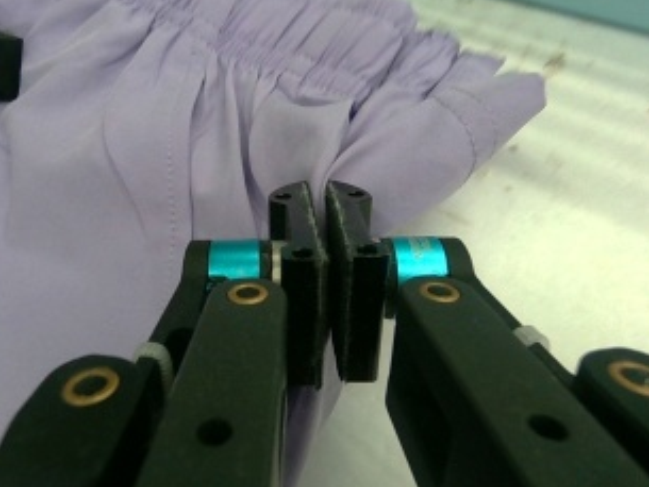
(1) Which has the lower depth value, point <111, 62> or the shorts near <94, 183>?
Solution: the shorts near <94, 183>
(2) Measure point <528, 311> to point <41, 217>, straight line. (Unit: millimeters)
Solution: ~137 millimeters
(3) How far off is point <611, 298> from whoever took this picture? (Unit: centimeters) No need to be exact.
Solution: ~13 centimeters
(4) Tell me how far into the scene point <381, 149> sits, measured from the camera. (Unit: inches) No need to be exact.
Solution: ~4 inches
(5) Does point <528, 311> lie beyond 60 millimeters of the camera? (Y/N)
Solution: Y
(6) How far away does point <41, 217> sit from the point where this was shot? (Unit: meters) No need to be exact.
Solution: ~0.13 meters
